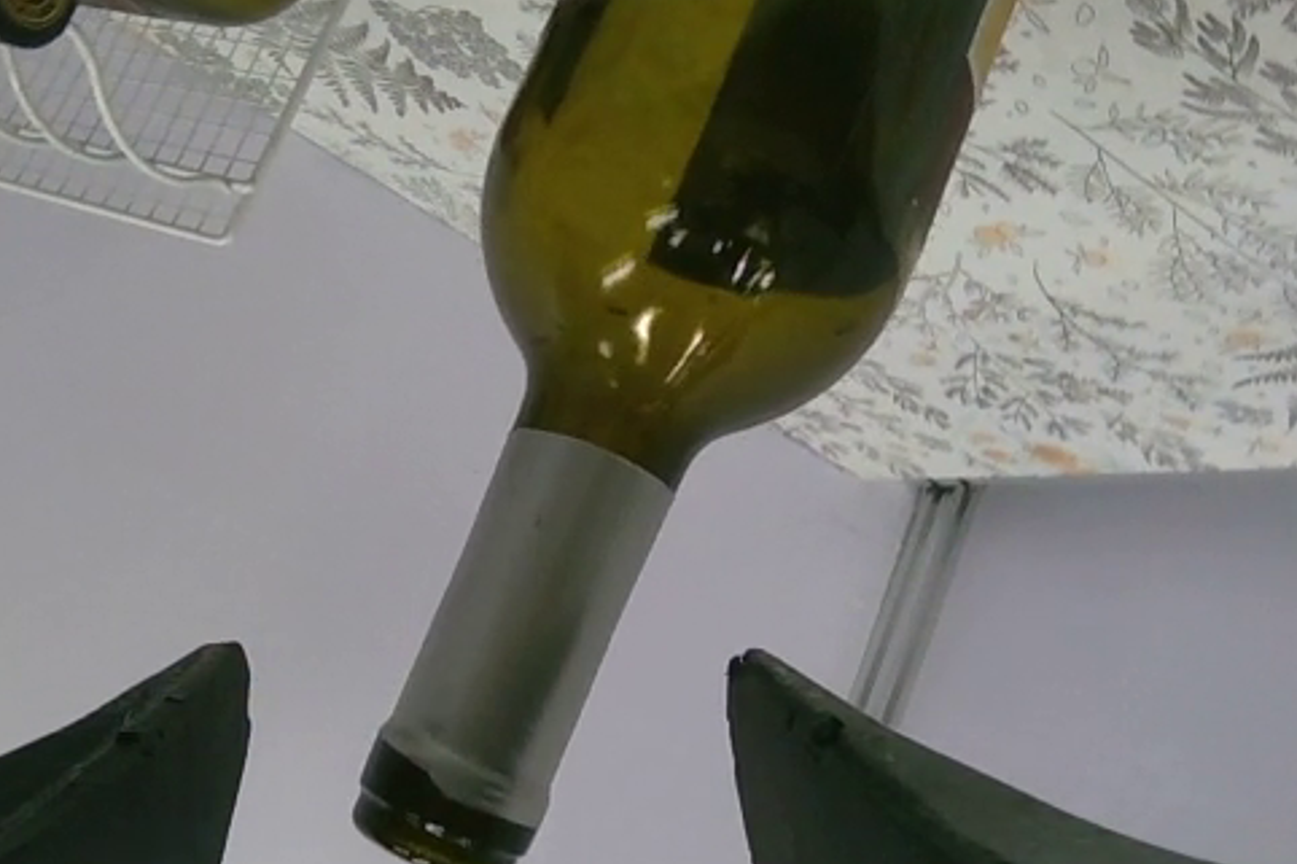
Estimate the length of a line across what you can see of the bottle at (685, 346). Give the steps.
Actual span ~ 5.7 cm
Opposite edges: (489, 268), (811, 397)
Span in pixels = sqrt((811 - 489)**2 + (397 - 268)**2) = 347 px
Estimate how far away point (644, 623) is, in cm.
74.4
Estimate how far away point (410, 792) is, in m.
0.155
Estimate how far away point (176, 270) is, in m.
0.617
